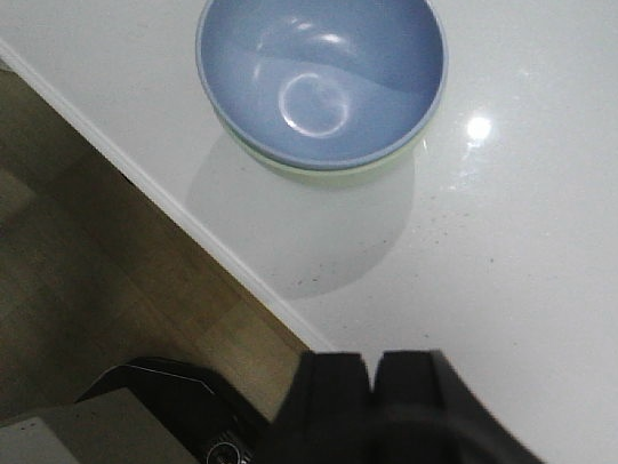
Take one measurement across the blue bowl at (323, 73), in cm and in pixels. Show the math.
Physical size ≈ 13.0 cm
Edges: (200, 76), (444, 76)
Apparent size = 444 - 200 = 244 px
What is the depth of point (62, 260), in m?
1.149
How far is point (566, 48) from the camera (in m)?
0.393
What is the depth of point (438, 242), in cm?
34.4
